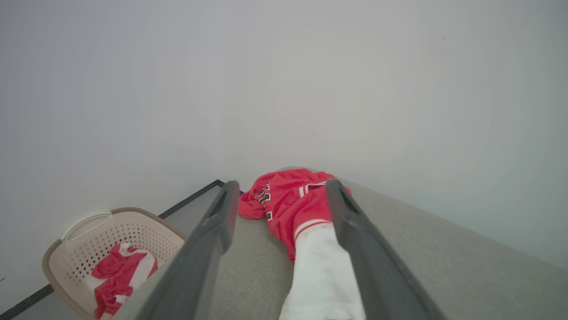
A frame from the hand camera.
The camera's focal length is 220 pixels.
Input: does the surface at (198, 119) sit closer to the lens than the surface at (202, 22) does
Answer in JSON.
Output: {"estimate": false}
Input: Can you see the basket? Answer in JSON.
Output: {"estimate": true}
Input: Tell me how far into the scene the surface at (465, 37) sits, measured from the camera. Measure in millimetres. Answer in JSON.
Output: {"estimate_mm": 440}
